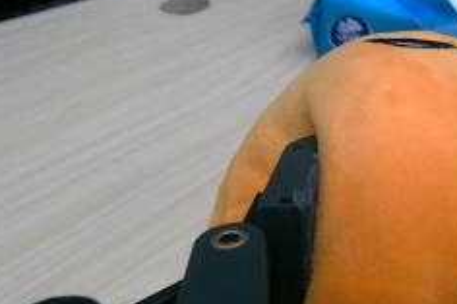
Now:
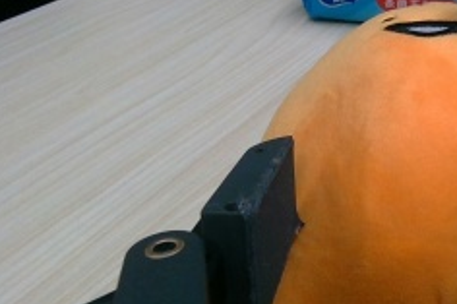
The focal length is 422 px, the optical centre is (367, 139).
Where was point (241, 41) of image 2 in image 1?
[245, 73]
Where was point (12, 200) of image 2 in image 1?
out of view
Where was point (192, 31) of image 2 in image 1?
[197, 56]
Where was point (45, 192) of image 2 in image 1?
[15, 216]
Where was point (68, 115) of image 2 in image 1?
[56, 131]
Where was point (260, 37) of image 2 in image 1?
[265, 71]
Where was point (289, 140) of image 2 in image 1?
on the gripper
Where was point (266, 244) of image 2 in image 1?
on the gripper
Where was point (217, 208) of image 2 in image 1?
on the gripper
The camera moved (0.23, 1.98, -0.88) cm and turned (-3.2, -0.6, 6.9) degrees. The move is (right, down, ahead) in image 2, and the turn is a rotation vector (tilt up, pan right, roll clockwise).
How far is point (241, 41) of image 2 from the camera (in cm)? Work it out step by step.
Same point in image 1: (245, 73)
Lens distortion: small
With the camera's turn undone = (245, 73) rotated by (3.2, 0.6, -6.9) degrees = (240, 64)
Shift in y = 64 - 41 = 23 px
Pixels from centre = 64 - 139 = -75 px
Depth = (focal length · move down - pixels from centre · move ahead) / shift = (422 · 1.98 - (-75) · (-0.88)) / 23 = (835.56 - 66) / 23 = 769.56 / 23 = 33.5 cm
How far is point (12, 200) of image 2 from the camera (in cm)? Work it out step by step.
Same point in image 1: out of view, so can't triangulate
Depth ≈ 22.7 cm
